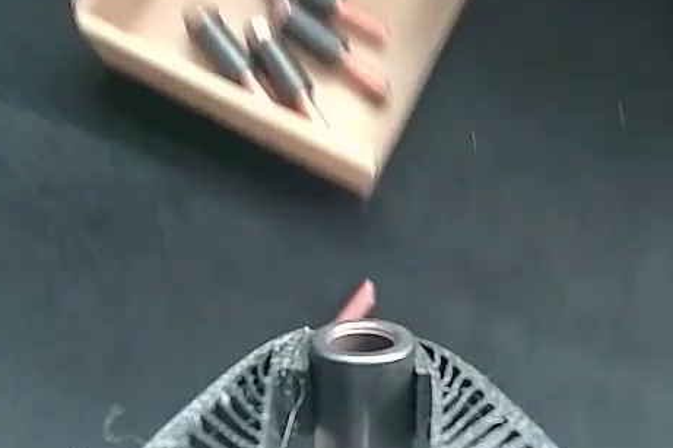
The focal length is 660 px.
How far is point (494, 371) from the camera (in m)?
0.338
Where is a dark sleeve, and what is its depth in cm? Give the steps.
Position in the image: (356, 437)
Endpoints: (312, 430), (413, 432)
Apparent size = √((413 − 312)² + (432 − 430)²) = 101 px
Actual size ≈ 1.9 cm
Distance = focal length × actual size ÷ apparent size = 660 × 1.9 ÷ 101 = 12.4 cm
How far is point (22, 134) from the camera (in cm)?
34.7
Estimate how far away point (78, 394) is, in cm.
32.0
